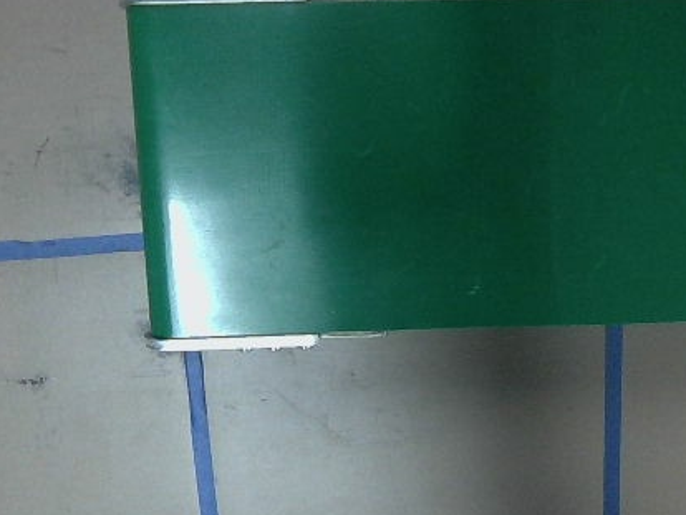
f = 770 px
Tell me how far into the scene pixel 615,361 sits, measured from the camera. About 0.441m from the camera.
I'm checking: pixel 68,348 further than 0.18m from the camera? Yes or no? yes
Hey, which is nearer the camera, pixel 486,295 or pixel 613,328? Pixel 486,295 is closer.
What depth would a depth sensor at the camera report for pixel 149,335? Close to 0.369m.
